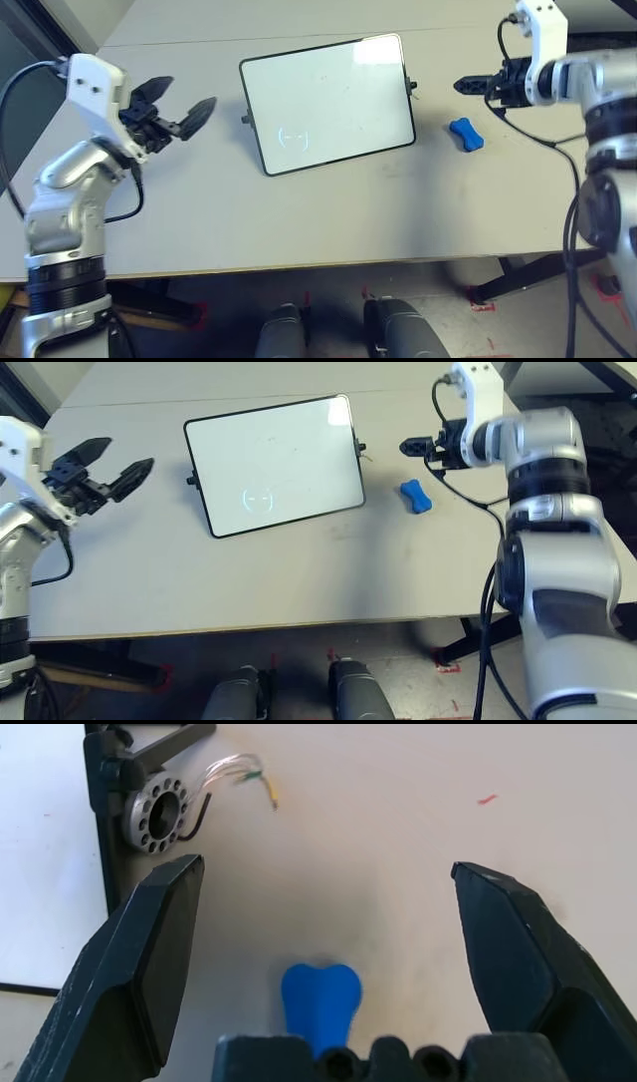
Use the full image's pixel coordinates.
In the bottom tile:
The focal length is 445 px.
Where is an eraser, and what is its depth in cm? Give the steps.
Pixel: (321, 1007)
Endpoints: (284, 1010), (356, 1010)
Apparent size = 356 - 284 = 72 px
Actual size ≈ 2.8 cm
Distance from the camera = focal length * actual size / apparent size = 445 * 2.8 / 72 = 17.3 cm
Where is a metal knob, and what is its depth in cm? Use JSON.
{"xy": [160, 811], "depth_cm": 20.1}
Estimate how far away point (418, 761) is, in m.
0.21
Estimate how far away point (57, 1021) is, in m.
0.07
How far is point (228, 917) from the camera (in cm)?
20.3
